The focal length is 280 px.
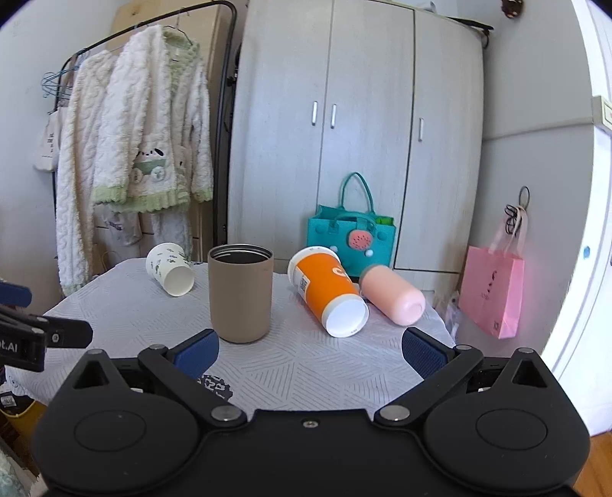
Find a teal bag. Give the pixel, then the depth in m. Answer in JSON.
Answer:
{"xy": [349, 239], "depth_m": 0.909}

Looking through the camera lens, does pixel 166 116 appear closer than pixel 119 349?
No

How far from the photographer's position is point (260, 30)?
0.83 metres

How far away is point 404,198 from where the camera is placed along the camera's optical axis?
1073 millimetres

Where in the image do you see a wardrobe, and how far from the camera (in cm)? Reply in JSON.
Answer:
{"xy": [344, 134], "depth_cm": 99.3}

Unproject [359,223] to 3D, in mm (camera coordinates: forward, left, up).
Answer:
(908, -164, 139)

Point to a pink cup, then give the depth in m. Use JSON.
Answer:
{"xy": [391, 300], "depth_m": 0.385}

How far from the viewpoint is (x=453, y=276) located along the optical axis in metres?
1.19

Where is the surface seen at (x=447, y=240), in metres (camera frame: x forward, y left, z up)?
(1.135, -0.603, 0.114)

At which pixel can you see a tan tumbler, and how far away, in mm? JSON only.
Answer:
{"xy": [240, 293], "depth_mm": 293}

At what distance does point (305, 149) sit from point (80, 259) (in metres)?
0.93

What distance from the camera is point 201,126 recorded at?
912 mm

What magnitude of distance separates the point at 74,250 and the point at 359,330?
3.130ft

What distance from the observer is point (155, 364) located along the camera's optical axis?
72 millimetres

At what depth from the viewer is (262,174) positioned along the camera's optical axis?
1043mm

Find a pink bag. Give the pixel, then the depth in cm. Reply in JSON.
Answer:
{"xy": [491, 291], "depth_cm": 82.3}

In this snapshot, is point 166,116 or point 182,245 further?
point 182,245

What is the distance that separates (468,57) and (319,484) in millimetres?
1440

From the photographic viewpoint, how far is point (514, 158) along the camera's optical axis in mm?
799

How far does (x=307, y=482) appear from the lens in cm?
3.7

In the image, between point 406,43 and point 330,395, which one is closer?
point 330,395

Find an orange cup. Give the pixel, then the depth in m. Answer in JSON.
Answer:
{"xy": [324, 291], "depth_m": 0.358}

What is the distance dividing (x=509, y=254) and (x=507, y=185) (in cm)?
30.6
